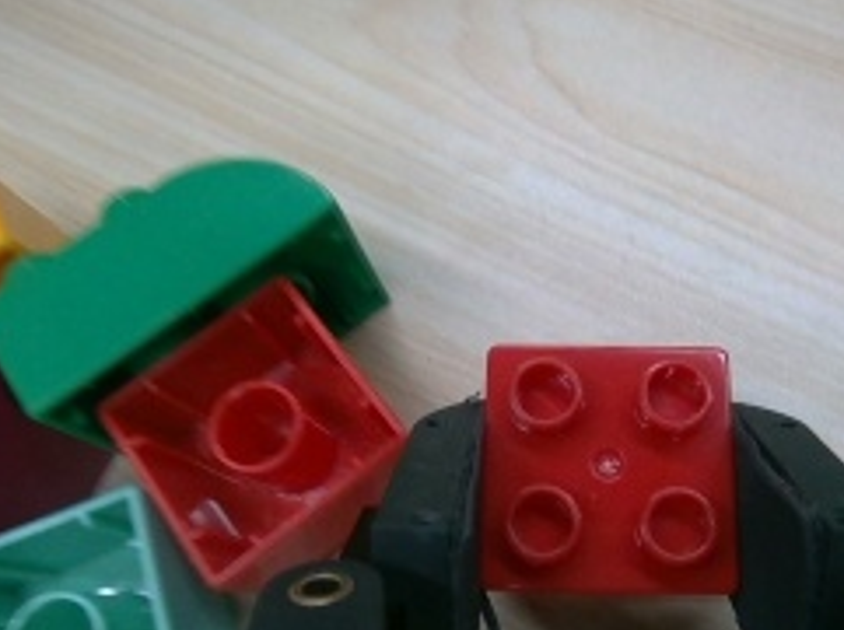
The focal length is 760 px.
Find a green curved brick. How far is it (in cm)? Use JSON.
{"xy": [99, 306], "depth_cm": 10.1}
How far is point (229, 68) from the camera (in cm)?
15.0
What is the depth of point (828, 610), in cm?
7.0
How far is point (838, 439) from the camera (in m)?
0.12
